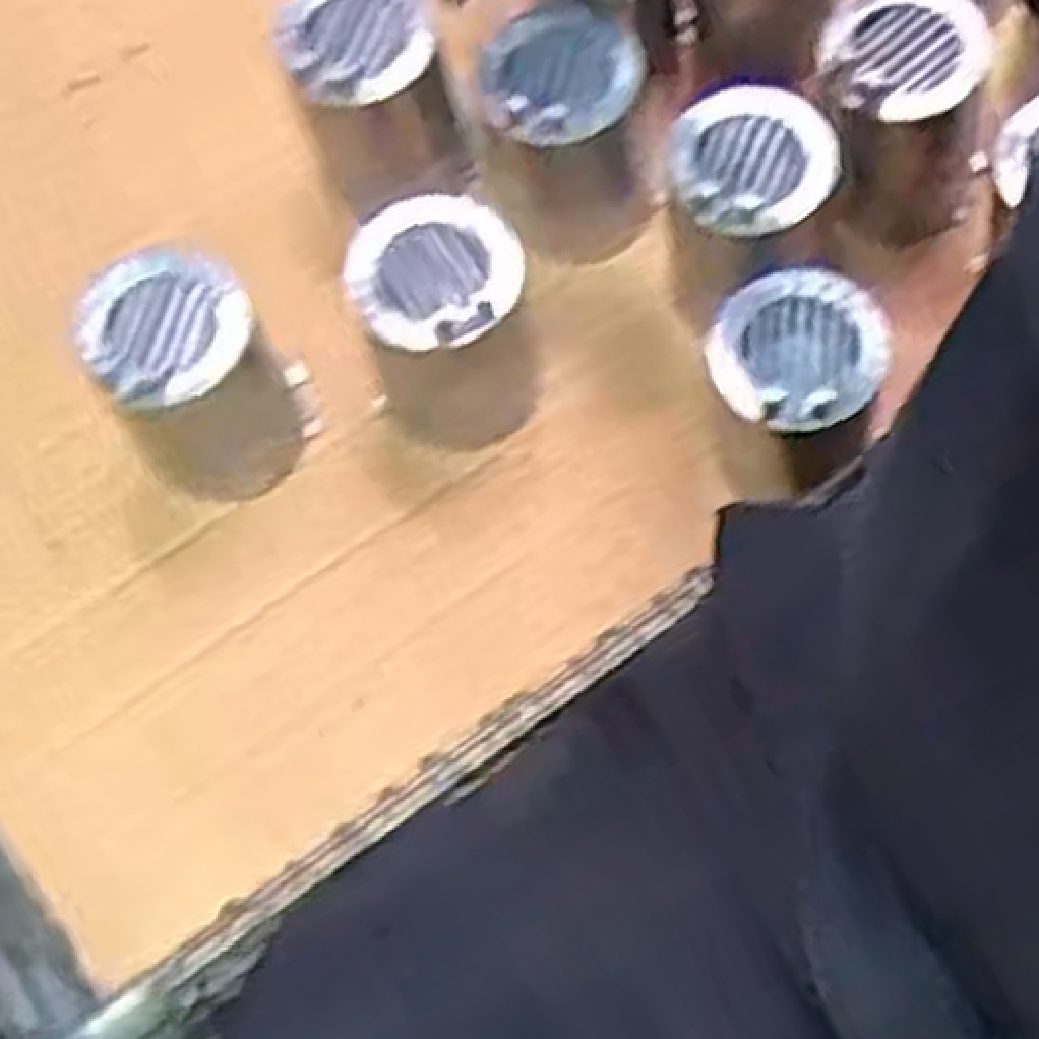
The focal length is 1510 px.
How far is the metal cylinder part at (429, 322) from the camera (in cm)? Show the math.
Edges: (441, 193), (441, 451)
Actual size: about 13.9 cm
Apparent size = 451 - 193 = 258 px
Distance = focal length * actual size / apparent size = 1510 * 13.9 / 258 = 81.4 cm
